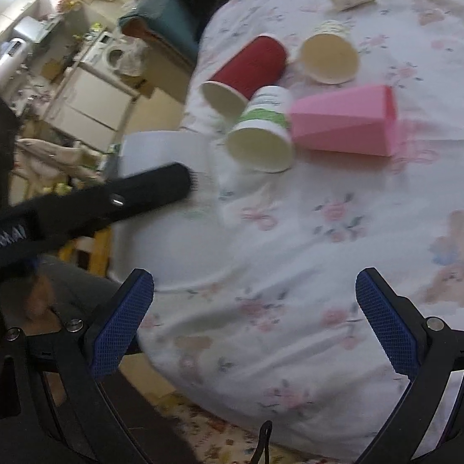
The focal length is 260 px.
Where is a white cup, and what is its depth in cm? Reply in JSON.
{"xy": [261, 142], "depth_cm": 25.2}
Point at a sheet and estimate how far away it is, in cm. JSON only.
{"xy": [270, 323], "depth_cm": 21.8}
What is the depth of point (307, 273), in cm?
22.3
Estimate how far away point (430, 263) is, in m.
0.161
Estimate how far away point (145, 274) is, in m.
0.102
